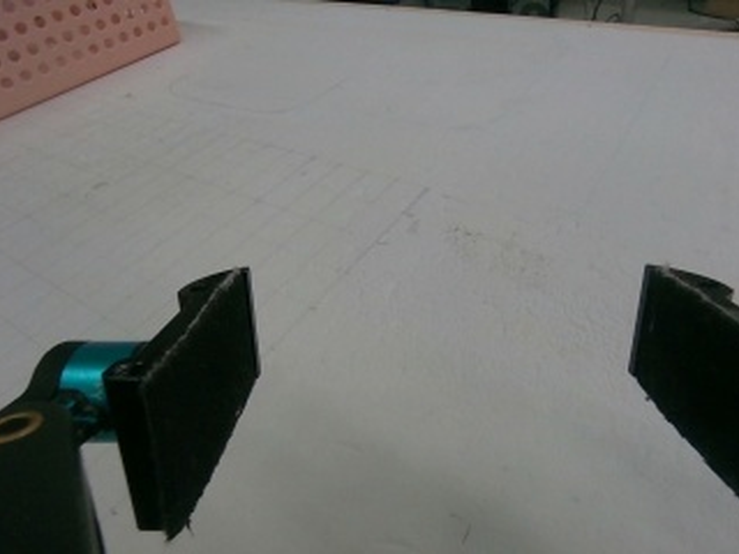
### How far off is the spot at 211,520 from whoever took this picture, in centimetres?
15.1 cm

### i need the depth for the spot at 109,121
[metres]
0.381 m

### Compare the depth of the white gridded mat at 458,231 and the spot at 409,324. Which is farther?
the white gridded mat at 458,231

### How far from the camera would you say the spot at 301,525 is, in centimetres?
14.6 cm

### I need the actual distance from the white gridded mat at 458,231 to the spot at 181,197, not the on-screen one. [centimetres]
15.9 cm

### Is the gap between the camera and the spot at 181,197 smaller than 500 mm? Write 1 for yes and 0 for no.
1

